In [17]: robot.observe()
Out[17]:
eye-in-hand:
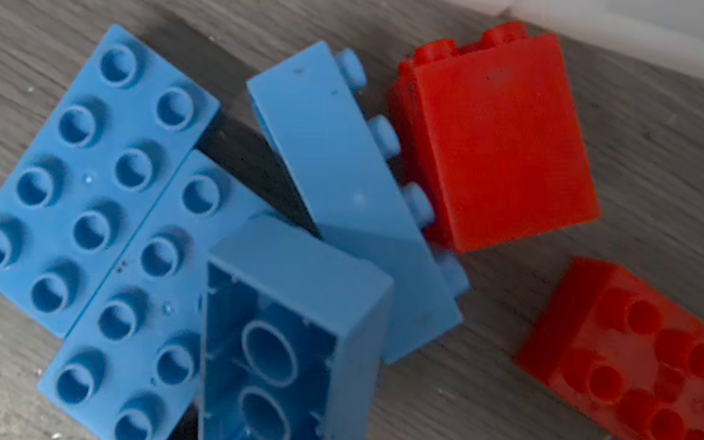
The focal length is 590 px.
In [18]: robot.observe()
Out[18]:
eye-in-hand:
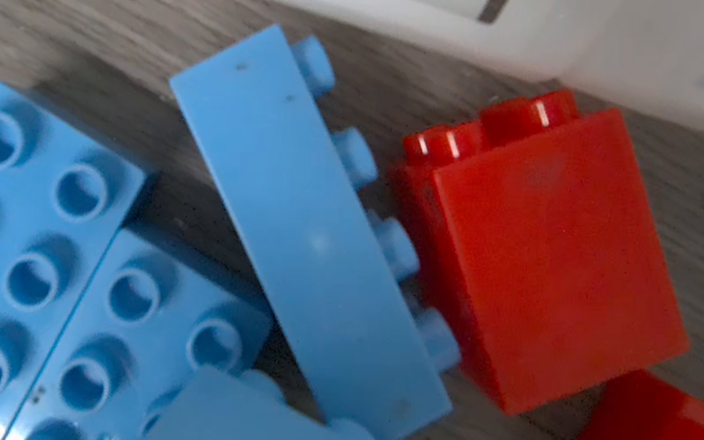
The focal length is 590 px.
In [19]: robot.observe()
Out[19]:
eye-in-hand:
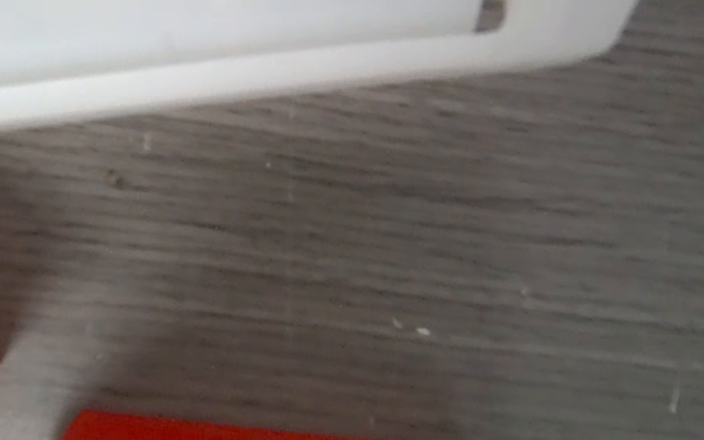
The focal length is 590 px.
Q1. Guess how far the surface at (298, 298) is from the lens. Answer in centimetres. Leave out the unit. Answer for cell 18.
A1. 9.4

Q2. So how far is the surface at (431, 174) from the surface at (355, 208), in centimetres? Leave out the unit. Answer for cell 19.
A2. 1.4

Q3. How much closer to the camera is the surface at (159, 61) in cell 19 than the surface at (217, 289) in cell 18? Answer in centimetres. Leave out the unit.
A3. 4.2

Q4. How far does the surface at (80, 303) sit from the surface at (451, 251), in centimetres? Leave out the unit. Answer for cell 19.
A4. 6.3

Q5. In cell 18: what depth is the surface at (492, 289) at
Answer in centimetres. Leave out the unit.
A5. 9.9

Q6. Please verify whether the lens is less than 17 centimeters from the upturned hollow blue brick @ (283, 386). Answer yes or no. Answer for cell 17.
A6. Yes.

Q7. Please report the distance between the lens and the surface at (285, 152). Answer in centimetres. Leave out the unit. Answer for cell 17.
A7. 12.4

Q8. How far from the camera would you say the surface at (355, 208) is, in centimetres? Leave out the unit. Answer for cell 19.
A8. 10.1

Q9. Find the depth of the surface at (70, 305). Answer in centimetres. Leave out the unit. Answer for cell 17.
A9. 13.0

